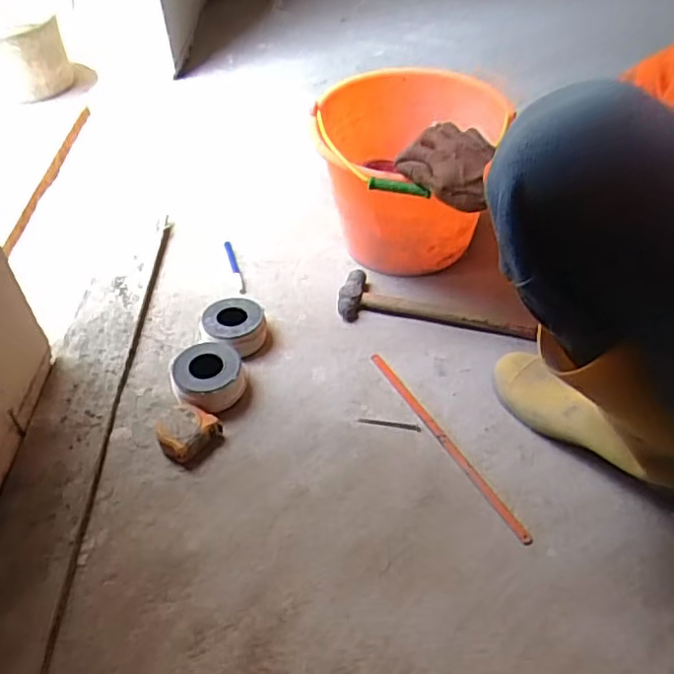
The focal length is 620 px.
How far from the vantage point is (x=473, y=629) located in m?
0.590

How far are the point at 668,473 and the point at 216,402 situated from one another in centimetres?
49.8

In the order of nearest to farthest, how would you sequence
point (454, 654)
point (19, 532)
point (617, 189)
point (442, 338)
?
1. point (617, 189)
2. point (454, 654)
3. point (19, 532)
4. point (442, 338)

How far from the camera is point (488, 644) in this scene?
579 millimetres

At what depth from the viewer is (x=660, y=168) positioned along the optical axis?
0.383 metres

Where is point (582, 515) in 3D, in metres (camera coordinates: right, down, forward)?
(0.261, 0.190, 0.657)

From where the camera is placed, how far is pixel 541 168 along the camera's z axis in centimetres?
37.9

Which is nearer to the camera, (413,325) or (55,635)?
(55,635)

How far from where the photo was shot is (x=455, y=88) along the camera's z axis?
90.7 centimetres

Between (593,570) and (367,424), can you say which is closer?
(593,570)

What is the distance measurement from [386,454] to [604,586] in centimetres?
25.9

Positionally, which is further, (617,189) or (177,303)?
(177,303)

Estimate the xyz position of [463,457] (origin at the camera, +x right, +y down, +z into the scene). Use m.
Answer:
(0.147, 0.140, 0.716)

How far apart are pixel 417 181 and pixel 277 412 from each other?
1.078ft

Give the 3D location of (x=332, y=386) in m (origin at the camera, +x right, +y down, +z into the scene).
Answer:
(-0.006, 0.064, 0.798)

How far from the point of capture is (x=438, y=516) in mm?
668

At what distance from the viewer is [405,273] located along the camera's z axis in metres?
0.923

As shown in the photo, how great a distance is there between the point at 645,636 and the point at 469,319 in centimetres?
42.8

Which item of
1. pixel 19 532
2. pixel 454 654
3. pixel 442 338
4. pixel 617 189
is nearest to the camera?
pixel 617 189

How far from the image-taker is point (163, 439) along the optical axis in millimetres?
721

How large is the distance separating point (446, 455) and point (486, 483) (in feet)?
0.177

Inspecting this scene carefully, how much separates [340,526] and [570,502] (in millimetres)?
249

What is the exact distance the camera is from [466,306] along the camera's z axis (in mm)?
872
